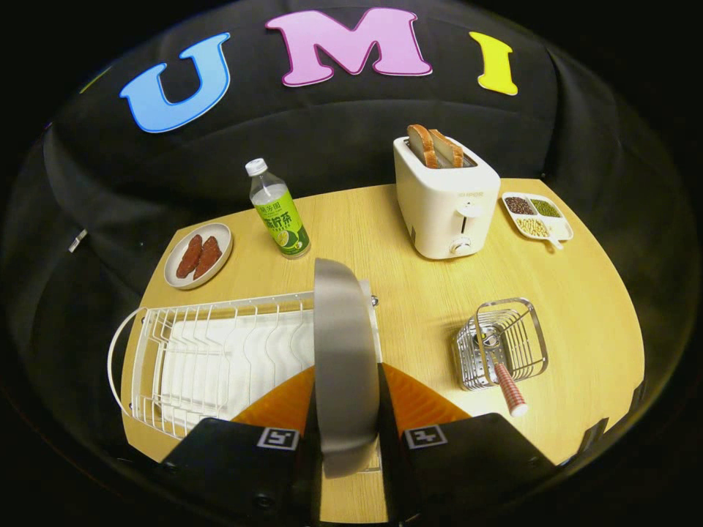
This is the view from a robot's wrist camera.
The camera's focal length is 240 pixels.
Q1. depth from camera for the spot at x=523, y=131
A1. Looks like 490 millimetres.

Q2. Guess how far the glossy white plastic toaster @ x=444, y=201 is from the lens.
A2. I'd estimate 273 millimetres.

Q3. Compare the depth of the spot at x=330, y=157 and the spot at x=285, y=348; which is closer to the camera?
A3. The closer one is the spot at x=285, y=348.

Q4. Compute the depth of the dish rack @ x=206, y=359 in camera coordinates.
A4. Roughly 296 millimetres.

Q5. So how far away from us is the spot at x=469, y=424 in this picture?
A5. 59 millimetres or so.

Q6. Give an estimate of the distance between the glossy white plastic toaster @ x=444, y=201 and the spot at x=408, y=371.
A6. It comes to 246 millimetres.

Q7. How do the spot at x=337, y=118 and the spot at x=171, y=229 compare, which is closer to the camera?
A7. The spot at x=337, y=118 sits closer.

